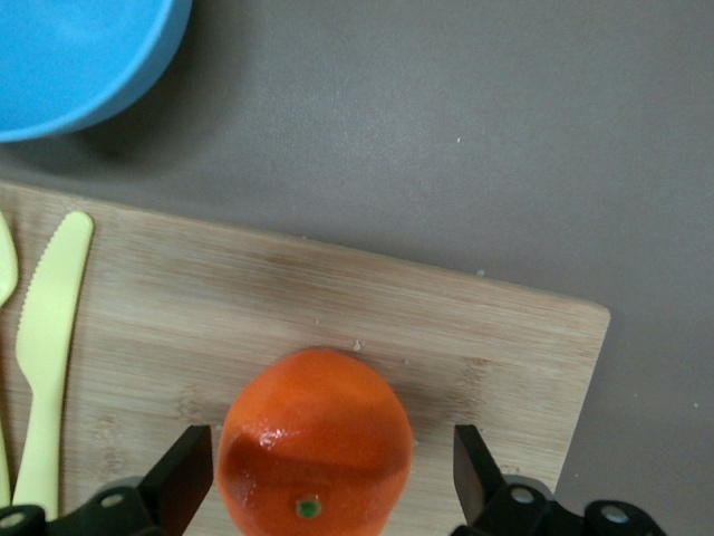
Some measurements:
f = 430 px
Operator: Could you tell me how far apart the surface at (337, 181) and the surface at (672, 67) really are? Use millimeters.
Robot: About 159 mm, straight-line.
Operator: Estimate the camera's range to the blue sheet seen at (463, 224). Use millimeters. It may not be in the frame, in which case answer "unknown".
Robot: unknown
Operator: How far away does the yellow plastic knife sit from the point where this was shot? Use millimeters. It may not be in the frame, in which case answer "unknown".
Robot: I'd estimate 184 mm.
Operator: How far back from the lens is the board seen at (223, 324)? Use millimeters. It may not be in the frame, in which case answer "unknown".
Robot: Roughly 189 mm from the viewpoint.
